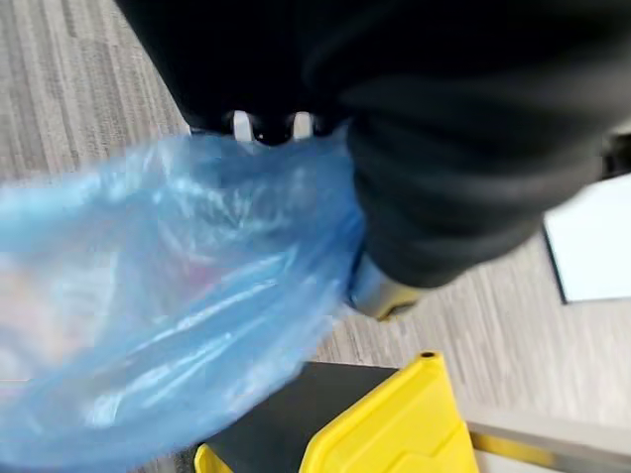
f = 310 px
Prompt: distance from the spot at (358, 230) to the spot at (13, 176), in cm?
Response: Straight-line distance, the spot at (358, 230) to the spot at (13, 176): 67.2 centimetres.

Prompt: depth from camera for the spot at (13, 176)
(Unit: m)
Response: The spot at (13, 176) sits 0.528 metres from the camera.

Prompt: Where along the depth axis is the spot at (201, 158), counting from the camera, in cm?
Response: The spot at (201, 158) lies at roughly 12.5 centimetres from the camera.

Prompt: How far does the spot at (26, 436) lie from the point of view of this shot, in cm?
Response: The spot at (26, 436) has a depth from the camera of 9.0 centimetres.

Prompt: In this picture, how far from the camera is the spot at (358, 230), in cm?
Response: Seen from the camera, the spot at (358, 230) lies at a depth of 10.4 centimetres.

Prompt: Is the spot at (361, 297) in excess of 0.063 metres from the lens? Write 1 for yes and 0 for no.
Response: 1

